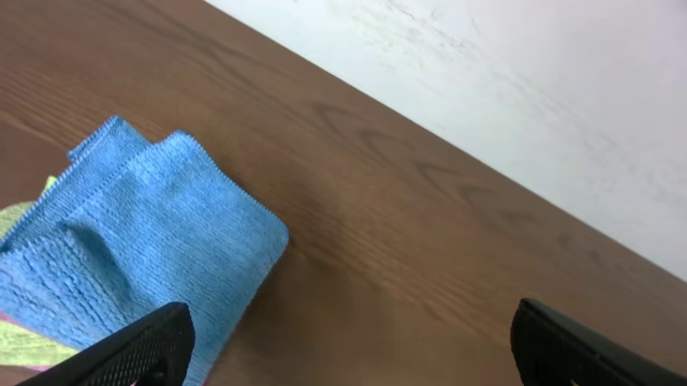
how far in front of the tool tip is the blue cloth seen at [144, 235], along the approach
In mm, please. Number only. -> 118
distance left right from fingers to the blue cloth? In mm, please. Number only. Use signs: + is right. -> -130
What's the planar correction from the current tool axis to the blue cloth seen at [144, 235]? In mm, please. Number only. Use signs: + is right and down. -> -130, 50
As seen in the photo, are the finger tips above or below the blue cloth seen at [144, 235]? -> below
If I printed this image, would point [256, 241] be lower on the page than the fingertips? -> no
